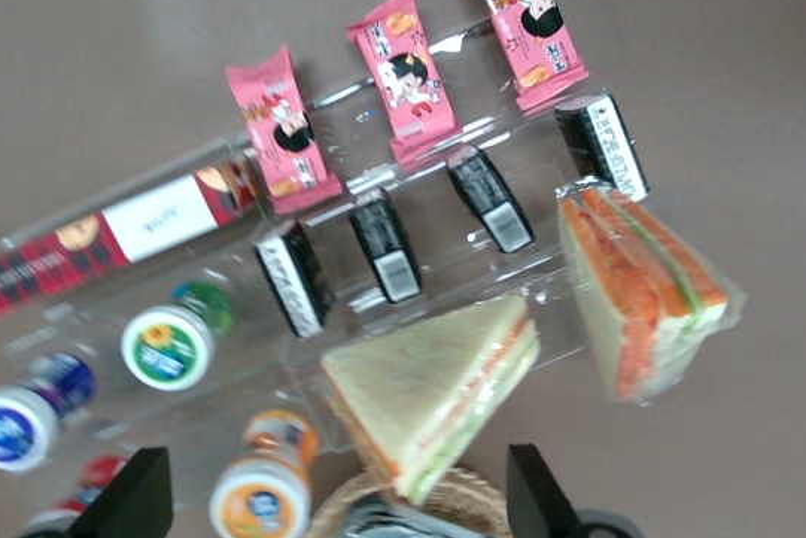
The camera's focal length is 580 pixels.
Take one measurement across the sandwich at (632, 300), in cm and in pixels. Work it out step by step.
True span: about 11.2 cm
Endpoints: (557, 225), (691, 359)
Apparent span = sqrt((691 - 557)^2 + (359 - 225)^2) = 190 px
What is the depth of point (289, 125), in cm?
44.7
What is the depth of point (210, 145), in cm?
51.1
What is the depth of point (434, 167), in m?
0.46
